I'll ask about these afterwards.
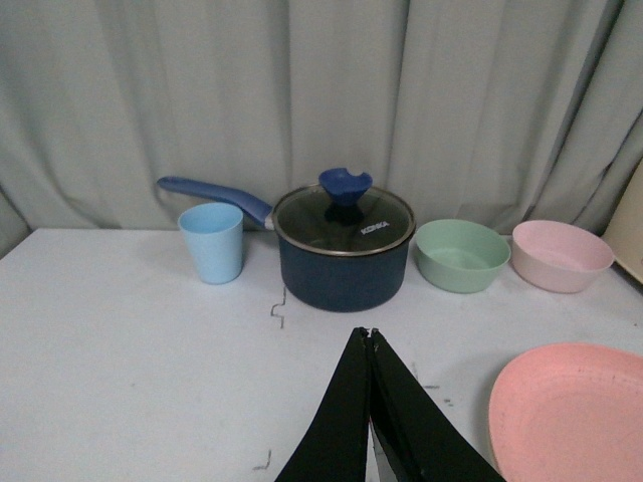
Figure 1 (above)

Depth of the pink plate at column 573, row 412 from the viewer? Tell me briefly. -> Depth: 35.3 centimeters.
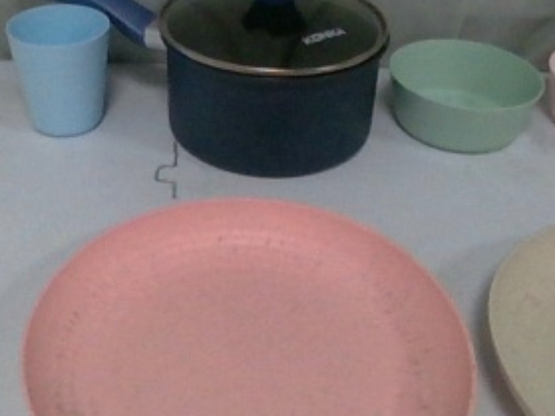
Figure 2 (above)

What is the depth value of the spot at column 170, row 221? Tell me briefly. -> Roughly 49.6 centimeters from the viewpoint.
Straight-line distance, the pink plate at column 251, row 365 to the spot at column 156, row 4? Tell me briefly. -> My estimate is 34.0 centimeters.
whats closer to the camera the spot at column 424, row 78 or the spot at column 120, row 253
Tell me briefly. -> Pretty sure it's the spot at column 120, row 253.
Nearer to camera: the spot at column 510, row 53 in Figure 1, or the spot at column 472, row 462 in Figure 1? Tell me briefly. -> Looks like the spot at column 472, row 462 in Figure 1.
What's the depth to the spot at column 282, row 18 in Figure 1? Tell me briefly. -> 42.7 centimeters from the camera.
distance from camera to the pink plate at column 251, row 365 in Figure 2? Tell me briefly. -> Looks like 44.0 centimeters.
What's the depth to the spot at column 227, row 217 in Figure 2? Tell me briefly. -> Somewhere near 50.6 centimeters.
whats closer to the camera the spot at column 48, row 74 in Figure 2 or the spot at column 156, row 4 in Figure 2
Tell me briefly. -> The spot at column 48, row 74 in Figure 2, it seems.
